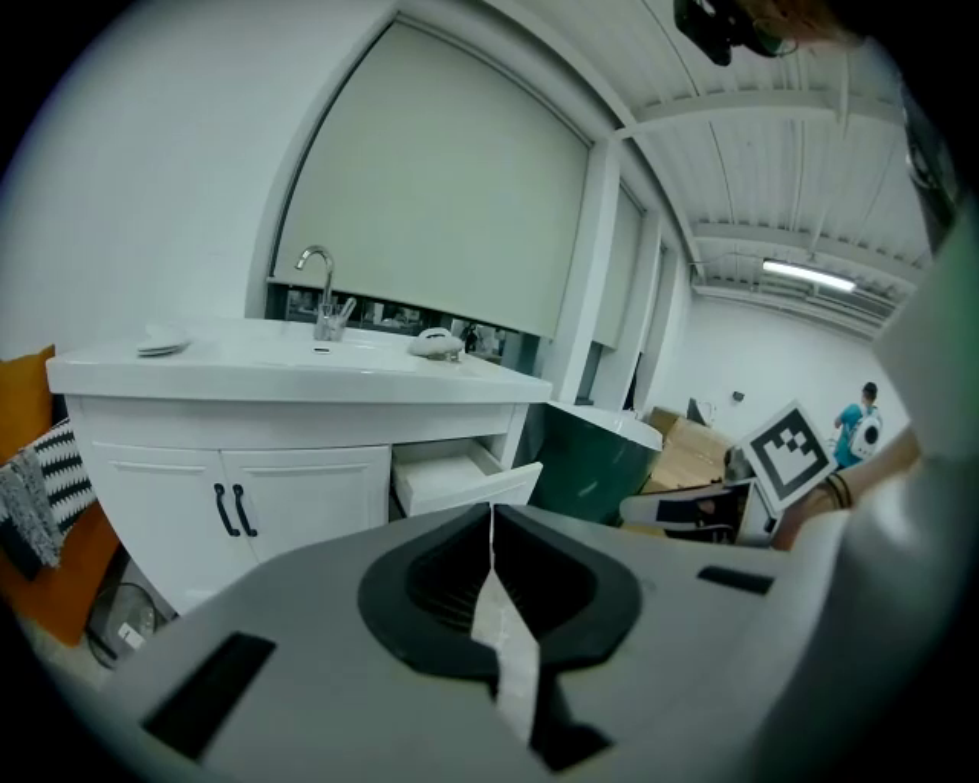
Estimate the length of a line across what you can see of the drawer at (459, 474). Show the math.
Actual size ≈ 31.5 cm
Endpoints: (393, 481), (541, 466)
Size in the image = √((541 − 393)² + (481 − 466)²) = 149 px
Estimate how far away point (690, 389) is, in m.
3.29
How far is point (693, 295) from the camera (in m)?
3.16
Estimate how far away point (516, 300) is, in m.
1.31
